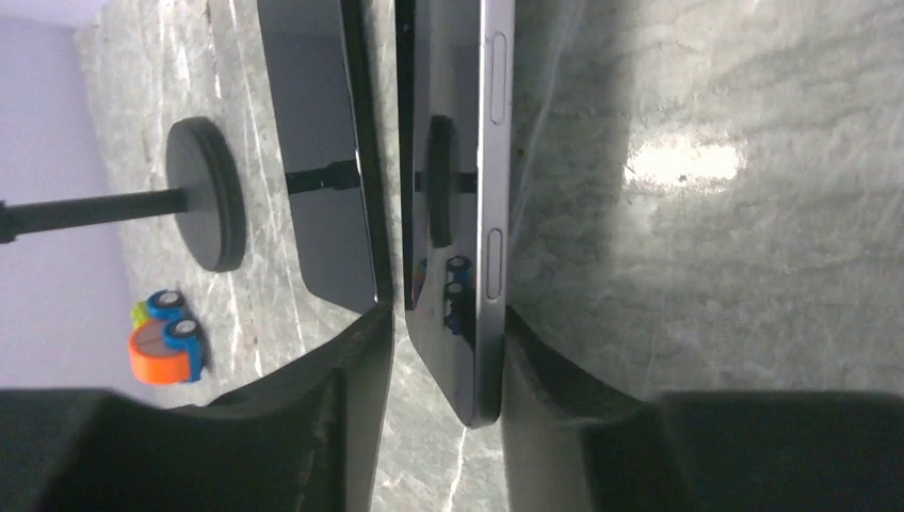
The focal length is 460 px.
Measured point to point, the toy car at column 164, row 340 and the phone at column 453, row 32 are 43.2 cm apart.
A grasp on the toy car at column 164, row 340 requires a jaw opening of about 6.3 cm.
